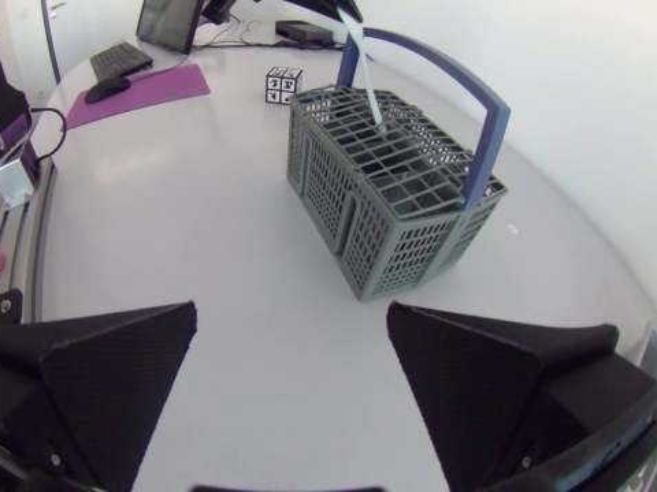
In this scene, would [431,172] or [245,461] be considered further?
[431,172]

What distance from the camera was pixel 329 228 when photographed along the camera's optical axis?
32.9 centimetres

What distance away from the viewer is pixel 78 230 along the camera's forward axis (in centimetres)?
30.1

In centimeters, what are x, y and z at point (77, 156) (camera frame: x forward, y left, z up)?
(39.2, 43.1, 15.2)

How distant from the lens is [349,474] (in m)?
0.199

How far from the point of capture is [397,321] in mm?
101

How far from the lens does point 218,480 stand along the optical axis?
179 mm

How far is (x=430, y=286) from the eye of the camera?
1.088 feet

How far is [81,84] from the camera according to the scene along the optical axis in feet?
1.993

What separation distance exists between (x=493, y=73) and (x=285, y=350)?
72.5 centimetres

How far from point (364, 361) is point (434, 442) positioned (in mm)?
199

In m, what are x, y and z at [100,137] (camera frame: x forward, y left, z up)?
(0.433, 0.414, 0.198)

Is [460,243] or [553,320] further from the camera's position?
[553,320]

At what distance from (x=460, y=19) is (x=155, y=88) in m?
0.765

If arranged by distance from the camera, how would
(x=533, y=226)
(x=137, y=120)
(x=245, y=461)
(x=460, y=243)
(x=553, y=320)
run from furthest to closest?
(x=137, y=120), (x=533, y=226), (x=553, y=320), (x=460, y=243), (x=245, y=461)

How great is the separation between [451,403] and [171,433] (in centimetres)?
23.0

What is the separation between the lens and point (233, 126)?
487 mm

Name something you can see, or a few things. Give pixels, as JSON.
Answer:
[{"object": "pale strip", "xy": [366, 75]}]
